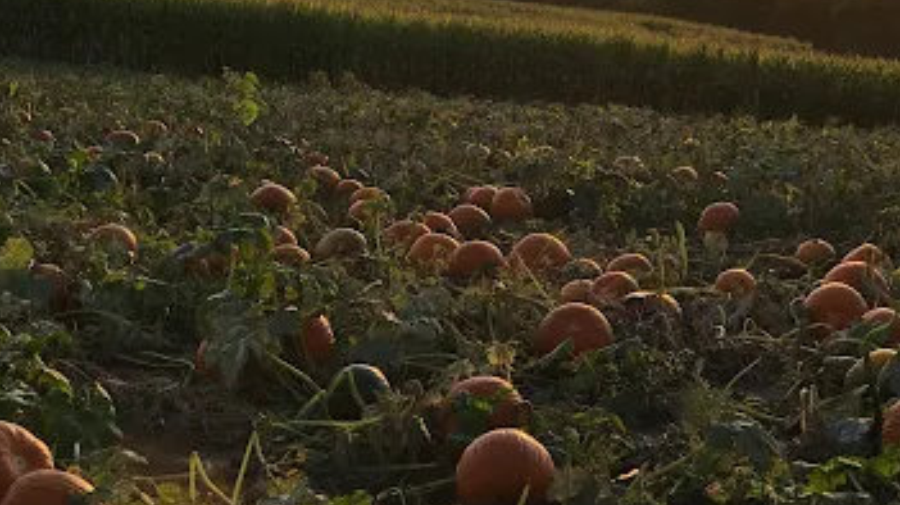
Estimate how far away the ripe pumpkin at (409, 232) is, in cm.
537.9
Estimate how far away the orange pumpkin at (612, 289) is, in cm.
437.9
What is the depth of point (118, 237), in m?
4.621
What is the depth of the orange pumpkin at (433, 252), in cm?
497.7
